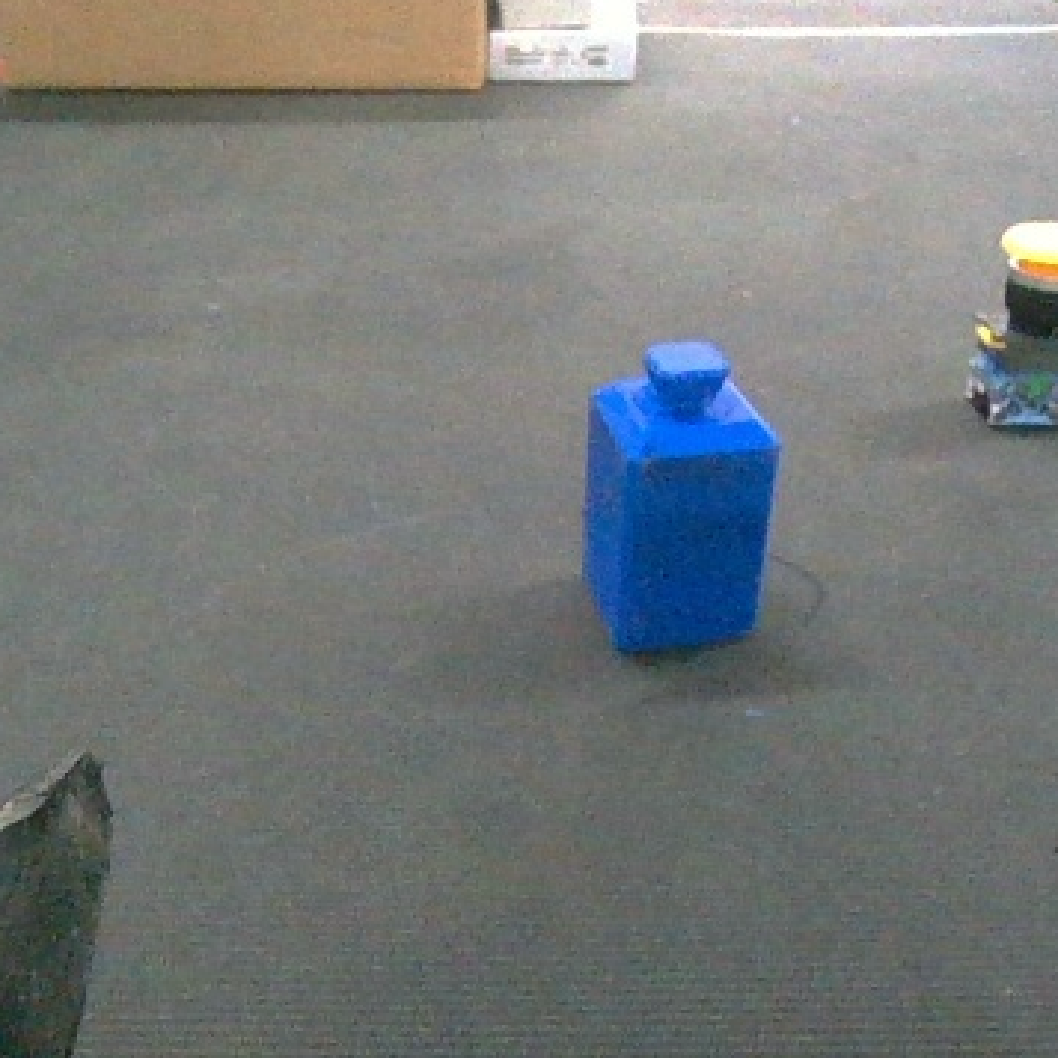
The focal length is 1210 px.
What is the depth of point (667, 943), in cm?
28.7
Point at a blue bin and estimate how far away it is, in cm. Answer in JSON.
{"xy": [682, 456], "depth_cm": 34.1}
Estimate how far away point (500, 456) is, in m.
0.491
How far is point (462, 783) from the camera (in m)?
0.331
